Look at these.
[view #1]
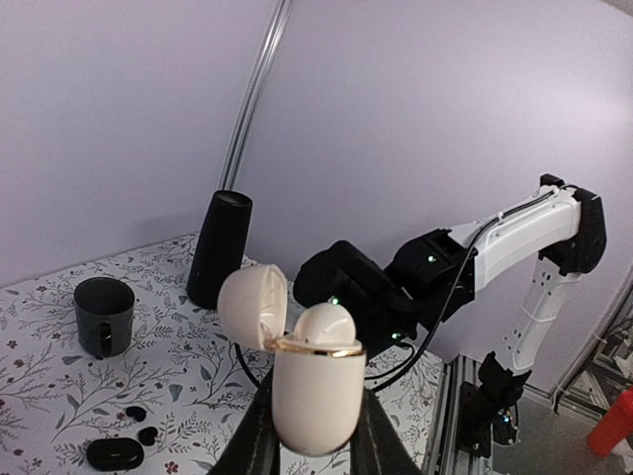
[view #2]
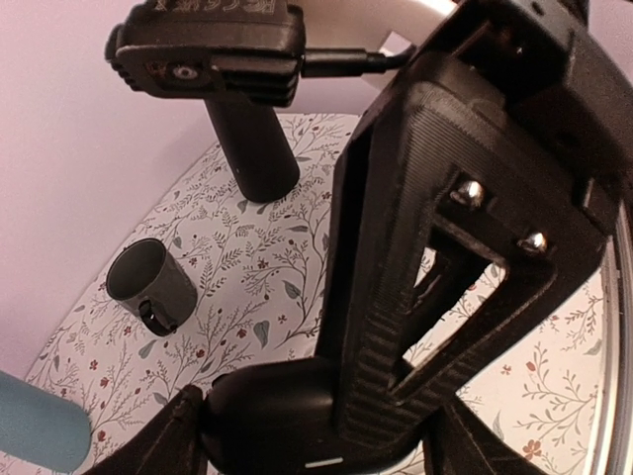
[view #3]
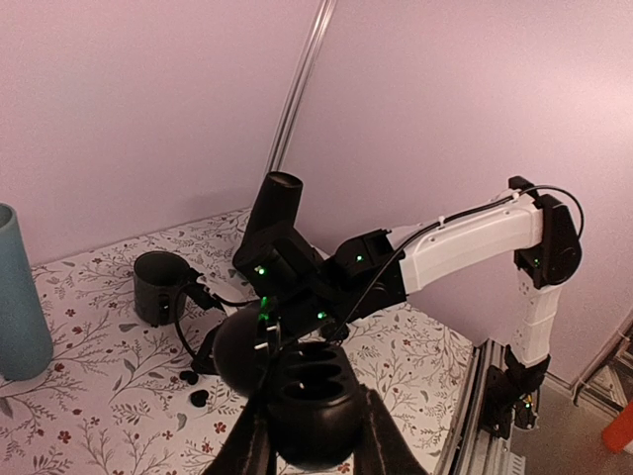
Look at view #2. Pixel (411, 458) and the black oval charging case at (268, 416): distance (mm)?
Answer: 236 mm
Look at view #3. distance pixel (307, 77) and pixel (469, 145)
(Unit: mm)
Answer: 456 mm
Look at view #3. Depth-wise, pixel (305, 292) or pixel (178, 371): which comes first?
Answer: pixel (305, 292)
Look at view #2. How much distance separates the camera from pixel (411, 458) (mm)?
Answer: 234 mm
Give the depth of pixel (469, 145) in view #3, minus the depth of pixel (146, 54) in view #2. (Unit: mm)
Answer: 609 mm
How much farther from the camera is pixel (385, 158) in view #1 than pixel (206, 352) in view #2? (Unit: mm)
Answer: 370 mm
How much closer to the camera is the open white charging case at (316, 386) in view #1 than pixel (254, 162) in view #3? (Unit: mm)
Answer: 824 mm
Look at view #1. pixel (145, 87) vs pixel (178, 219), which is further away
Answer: pixel (178, 219)
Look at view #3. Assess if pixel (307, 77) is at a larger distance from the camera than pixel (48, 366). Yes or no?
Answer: yes
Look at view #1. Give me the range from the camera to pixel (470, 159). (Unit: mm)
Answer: 647 mm
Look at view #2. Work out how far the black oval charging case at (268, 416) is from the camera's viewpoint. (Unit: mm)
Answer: 74 mm
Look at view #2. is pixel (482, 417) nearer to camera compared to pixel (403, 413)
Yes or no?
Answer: no
